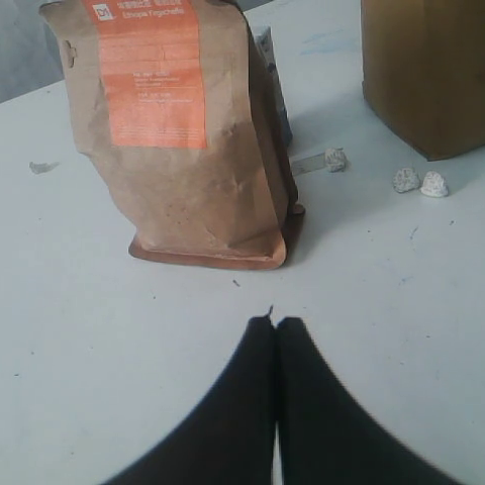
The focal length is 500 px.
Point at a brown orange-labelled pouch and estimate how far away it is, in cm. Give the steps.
Pixel: (185, 132)
Opposite edges: (88, 155), (274, 105)
Size in the image = √((274 − 88)² + (155 − 105)²) = 193 px
Real size ≈ 10.5 cm
Distance from the camera = focal length × real size ÷ size in the image = 500 × 10.5 ÷ 193 = 27.2 cm
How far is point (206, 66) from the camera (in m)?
0.236
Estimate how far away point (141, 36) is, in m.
0.238
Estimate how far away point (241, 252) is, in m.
0.310
